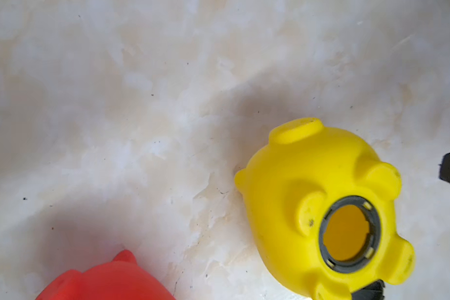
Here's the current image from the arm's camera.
If the camera pans right, will the yellow piggy bank drift toward the middle of the frame? Answer: Yes.
Trimming one side off the image so that the yellow piggy bank is cut out, which side goes, the left or right? Answer: Right.
